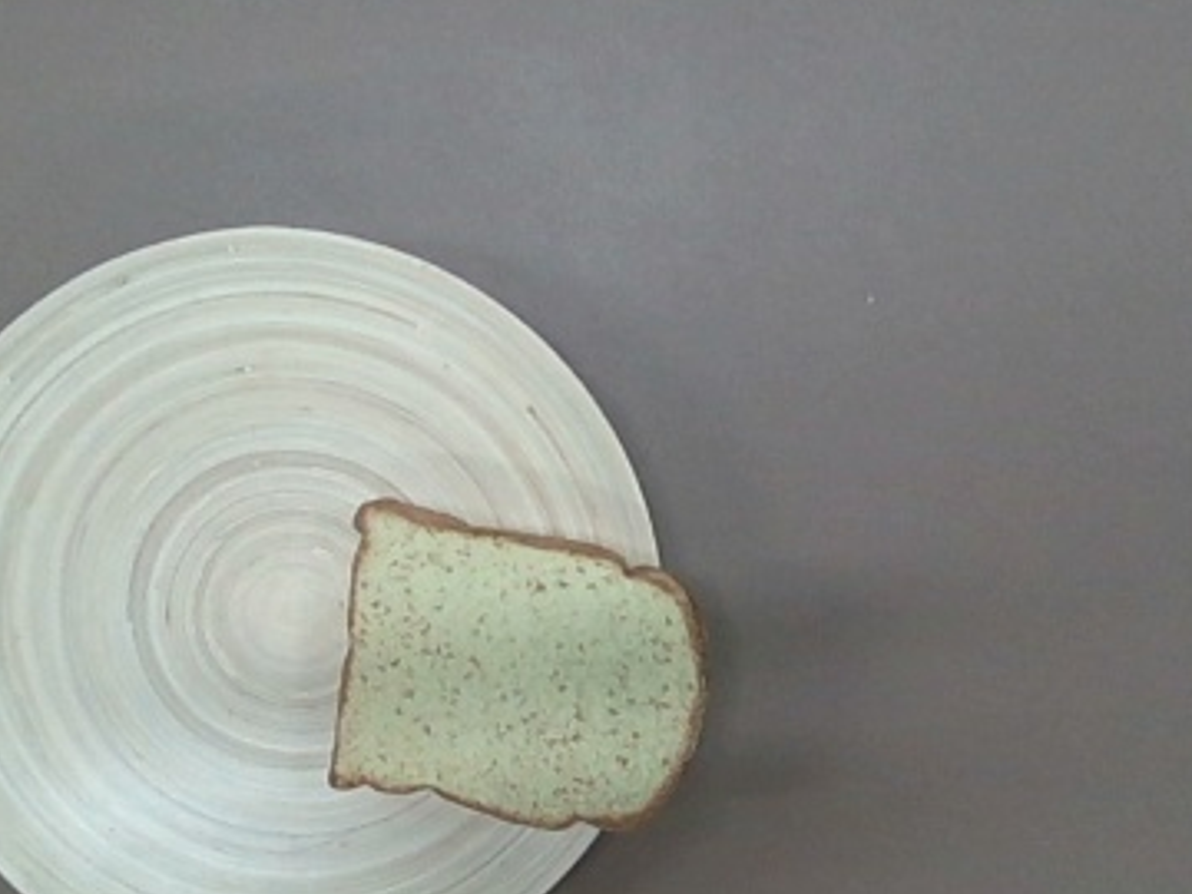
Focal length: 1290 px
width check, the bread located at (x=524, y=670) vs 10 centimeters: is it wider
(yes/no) yes
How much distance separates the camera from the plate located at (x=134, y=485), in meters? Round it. 0.50 meters
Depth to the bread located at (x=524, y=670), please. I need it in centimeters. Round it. 49 centimeters
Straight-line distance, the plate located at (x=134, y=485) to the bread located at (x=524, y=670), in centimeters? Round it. 17 centimeters
